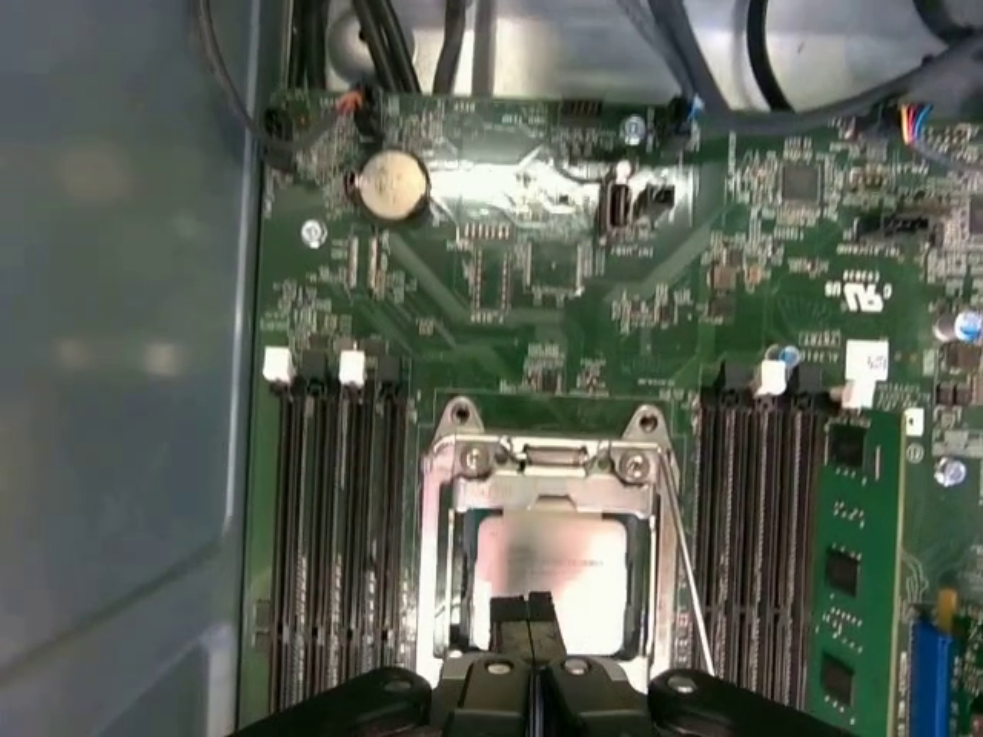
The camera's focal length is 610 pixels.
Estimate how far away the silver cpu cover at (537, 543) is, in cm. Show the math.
Actual size ≈ 7.5 cm
Edge pixels: (423, 539), (676, 548)
Size in pixels = √((676 − 423)² + (548 − 539)²) = 253 px
Distance from the camera = focal length × actual size ÷ size in pixels = 610 × 7.5 ÷ 253 = 18.1 cm
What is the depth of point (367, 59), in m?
0.198
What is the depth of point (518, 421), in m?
0.182
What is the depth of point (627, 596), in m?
0.178
